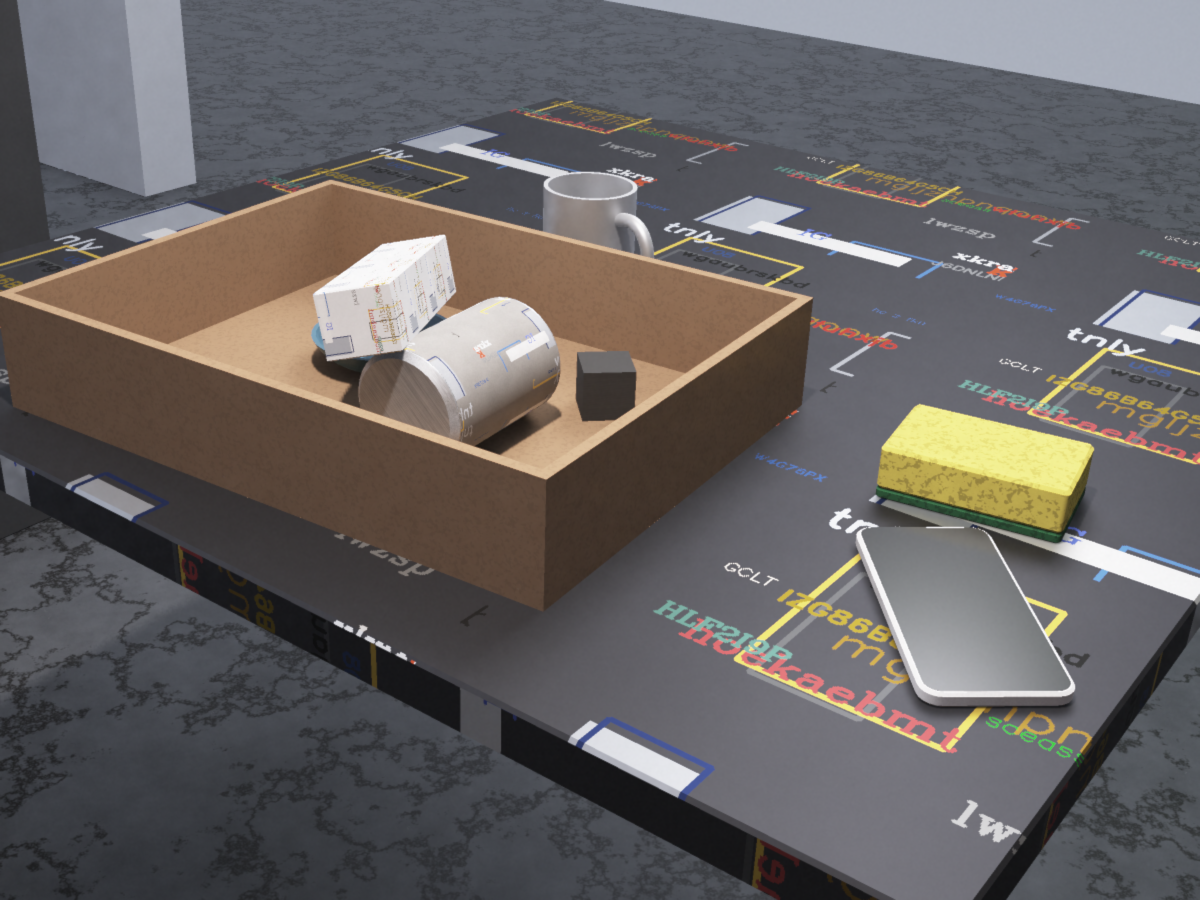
Q: I'm wondering how far the sponge near 985,472 is from the box near 384,298.
Options: 34.7cm | 119.3cm | 64.3cm
A: 34.7cm
Q: Is distance camera to the can near 467,373 smaller than 50cm?
Options: No | Yes
A: No
Q: How far is the point at 450,304 from where the picture was taken?
Options: 191.5cm | 62.5cm | 109.4cm | 335.3cm
A: 109.4cm
Q: What's the camera's distance to the point at 236,23?
Options: 545.7cm | 388.5cm | 276.6cm | 196.9cm
A: 545.7cm
